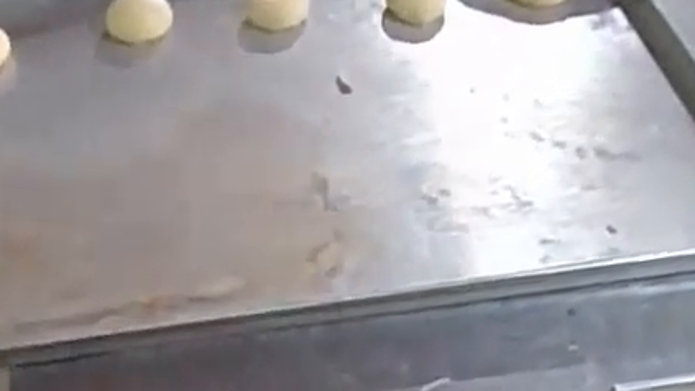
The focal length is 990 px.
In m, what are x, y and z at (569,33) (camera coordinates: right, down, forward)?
(0.211, -0.154, 0.950)

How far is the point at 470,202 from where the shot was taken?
0.794 m

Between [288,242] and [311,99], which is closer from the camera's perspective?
[288,242]

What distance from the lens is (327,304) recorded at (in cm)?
69.9

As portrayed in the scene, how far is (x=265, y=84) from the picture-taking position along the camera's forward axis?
2.908 feet

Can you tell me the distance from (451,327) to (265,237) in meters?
0.160

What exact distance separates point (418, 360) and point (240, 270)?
0.152 metres

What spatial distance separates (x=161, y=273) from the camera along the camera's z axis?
0.737 metres

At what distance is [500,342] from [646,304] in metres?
0.117

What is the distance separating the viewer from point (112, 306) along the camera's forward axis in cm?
71.9

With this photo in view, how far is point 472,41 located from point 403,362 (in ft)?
1.172

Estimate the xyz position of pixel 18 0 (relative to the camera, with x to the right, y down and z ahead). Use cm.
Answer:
(-33.1, -19.6, 98.1)

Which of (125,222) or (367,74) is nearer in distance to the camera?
(125,222)

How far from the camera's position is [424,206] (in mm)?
795

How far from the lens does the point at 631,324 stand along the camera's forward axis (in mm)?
725

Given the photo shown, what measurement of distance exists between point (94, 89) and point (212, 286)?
0.263 meters

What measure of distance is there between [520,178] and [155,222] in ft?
0.956

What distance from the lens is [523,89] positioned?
34.57 inches

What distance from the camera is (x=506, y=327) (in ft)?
2.346

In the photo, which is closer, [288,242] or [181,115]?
[288,242]

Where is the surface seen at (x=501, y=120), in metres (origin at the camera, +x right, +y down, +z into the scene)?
(0.130, -0.063, 0.842)
